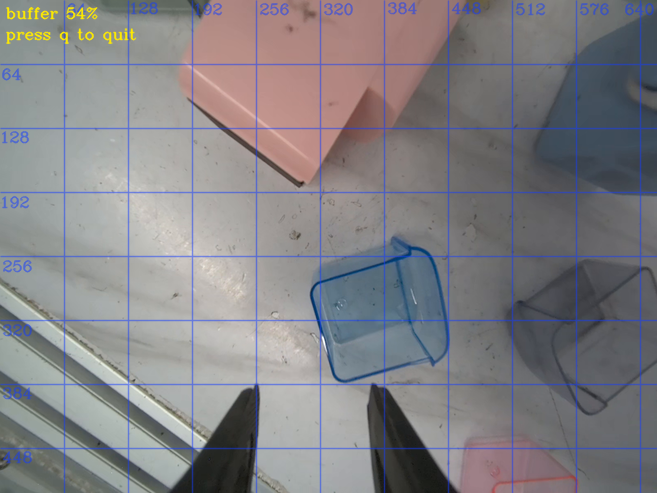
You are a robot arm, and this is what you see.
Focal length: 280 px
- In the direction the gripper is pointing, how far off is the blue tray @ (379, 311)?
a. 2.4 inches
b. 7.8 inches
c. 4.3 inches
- a.
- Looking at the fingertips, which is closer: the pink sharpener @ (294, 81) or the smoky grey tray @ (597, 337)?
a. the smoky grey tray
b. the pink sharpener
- b.
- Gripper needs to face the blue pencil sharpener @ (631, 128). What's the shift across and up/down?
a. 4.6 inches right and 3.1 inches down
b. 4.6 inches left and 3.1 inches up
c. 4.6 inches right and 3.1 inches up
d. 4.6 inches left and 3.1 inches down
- c.
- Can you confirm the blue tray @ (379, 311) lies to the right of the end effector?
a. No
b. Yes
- b.
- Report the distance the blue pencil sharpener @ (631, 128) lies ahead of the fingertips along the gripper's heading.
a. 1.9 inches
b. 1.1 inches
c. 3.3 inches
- a.
